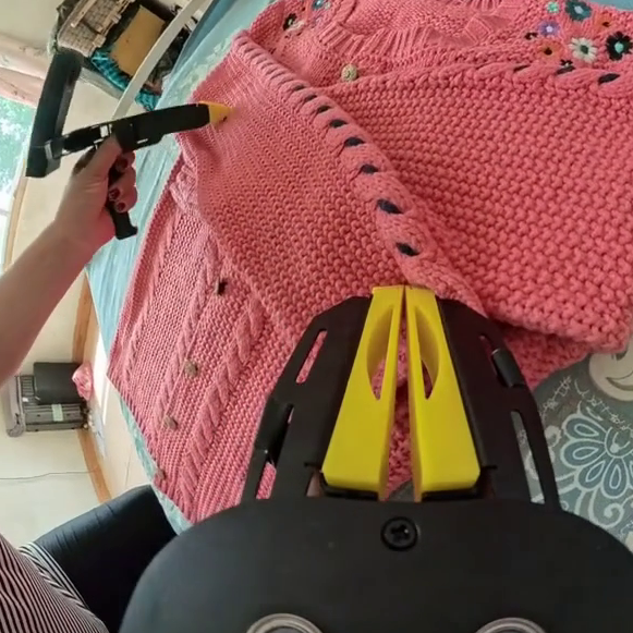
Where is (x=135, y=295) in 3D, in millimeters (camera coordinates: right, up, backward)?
(-257, 25, -402)

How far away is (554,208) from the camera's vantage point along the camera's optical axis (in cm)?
10.1

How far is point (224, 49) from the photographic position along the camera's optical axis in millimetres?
396

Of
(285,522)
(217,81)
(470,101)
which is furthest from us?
(217,81)

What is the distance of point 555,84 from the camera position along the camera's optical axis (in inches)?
3.65

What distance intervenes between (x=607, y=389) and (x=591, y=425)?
0.021 m

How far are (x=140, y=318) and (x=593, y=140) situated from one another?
499 millimetres

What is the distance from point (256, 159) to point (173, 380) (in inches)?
9.63

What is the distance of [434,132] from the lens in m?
0.143

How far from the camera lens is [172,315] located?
345mm

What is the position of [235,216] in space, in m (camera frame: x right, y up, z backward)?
(-0.061, 0.071, -0.217)

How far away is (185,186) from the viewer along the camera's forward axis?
0.320 m

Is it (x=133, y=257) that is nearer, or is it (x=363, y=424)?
(x=363, y=424)

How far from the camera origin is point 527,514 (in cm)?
4.0

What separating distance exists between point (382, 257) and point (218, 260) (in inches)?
7.12

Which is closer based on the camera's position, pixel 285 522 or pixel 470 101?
pixel 285 522

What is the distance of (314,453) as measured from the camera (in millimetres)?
67

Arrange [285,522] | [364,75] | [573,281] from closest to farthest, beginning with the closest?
[285,522]
[573,281]
[364,75]

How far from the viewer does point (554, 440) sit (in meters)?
0.118

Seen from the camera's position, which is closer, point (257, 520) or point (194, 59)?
point (257, 520)

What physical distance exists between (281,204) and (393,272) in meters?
0.091

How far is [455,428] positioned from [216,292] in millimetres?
240

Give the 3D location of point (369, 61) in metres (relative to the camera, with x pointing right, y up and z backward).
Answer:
(0.028, 0.197, -0.185)
